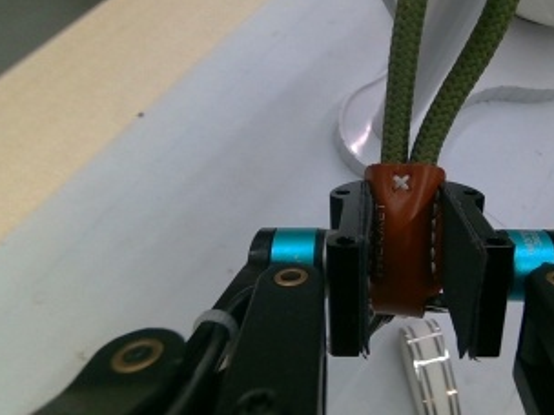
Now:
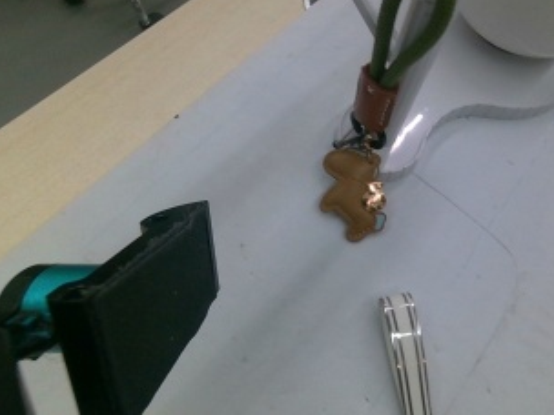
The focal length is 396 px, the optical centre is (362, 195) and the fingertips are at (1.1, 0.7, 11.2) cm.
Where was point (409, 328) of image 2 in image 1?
[435, 355]
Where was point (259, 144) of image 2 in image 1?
[245, 145]
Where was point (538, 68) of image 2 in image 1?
out of view
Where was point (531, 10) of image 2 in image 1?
out of view
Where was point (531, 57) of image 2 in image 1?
out of view
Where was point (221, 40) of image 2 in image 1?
[190, 18]
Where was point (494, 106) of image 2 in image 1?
[520, 88]
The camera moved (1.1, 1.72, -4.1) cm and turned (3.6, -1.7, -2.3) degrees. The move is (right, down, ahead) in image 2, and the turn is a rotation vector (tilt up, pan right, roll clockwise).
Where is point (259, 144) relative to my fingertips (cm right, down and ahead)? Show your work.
Same point in image 1: (245, 145)
Lens distortion: small
With the camera's turn undone = (245, 145) rotated by (-3.6, 1.7, 2.3) degrees = (260, 166)
Parallax in y = 166 - 144 = 22 px
Pixels from centre = 166 - 195 = -29 px
Depth = (focal length × move down - pixels from centre × move ahead) / parallax = (396 × 1.72 - (-29) × (-4.1)) / 22 = (681.12 - 118.9) / 22 = 562.22 / 22 = 25.6 cm
Right of the camera = (x - centre x) × depth / focal length = (259 - 362) × 25.6 / 396 = -6.7 cm
Down from the camera = (y - centre y) × depth / focal length = (144 - 195) × 25.6 / 396 = -3.3 cm
From the fingertips = (right, down, depth) - fingertips = (-6.7, -3.3, 25.6) - (1.1, 0.7, 11.2) = (-7.8, -4.0, 14.4) cm
Would closing now pinch that exact spot? no
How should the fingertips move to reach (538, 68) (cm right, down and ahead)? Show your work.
Same point in image 1: out of view, so can't triangulate
Estimated depth ≈ 29.9 cm
Right of the camera ≈ 13.4 cm
Down from the camera ≈ -9.7 cm
From the fingertips = (right, down, depth) - fingertips = (13.4, -9.7, 29.9) - (1.1, 0.7, 11.2) = (12.3, -10.4, 18.7) cm
Would closing now pinch that exact spot? no
